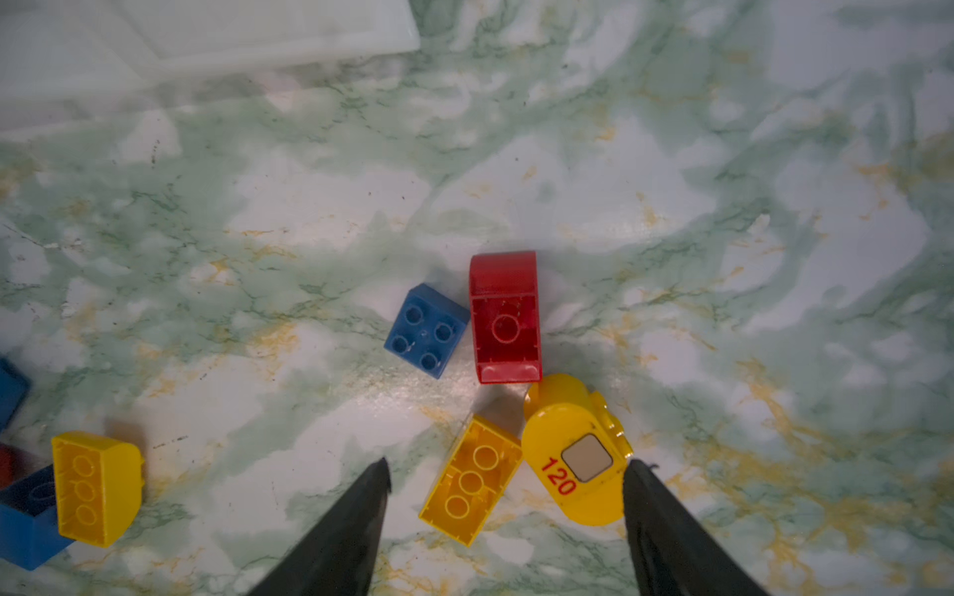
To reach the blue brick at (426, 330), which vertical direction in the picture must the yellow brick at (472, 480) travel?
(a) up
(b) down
a
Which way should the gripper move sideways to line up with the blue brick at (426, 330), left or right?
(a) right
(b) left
b
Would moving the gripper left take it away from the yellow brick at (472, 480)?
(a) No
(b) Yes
a
